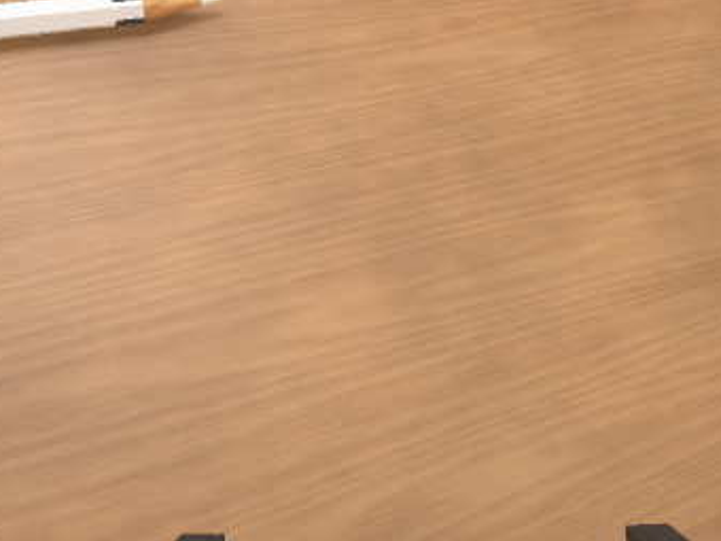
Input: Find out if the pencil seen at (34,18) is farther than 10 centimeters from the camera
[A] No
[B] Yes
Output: [B] Yes
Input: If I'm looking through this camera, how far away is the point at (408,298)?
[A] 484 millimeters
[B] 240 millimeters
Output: [B] 240 millimeters
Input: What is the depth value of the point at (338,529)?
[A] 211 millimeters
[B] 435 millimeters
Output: [A] 211 millimeters
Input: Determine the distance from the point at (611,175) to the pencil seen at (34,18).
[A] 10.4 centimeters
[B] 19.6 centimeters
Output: [B] 19.6 centimeters
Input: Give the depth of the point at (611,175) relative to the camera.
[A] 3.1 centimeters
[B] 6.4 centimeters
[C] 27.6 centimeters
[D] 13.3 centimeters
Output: [C] 27.6 centimeters
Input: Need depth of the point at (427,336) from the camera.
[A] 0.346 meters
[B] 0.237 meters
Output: [B] 0.237 meters
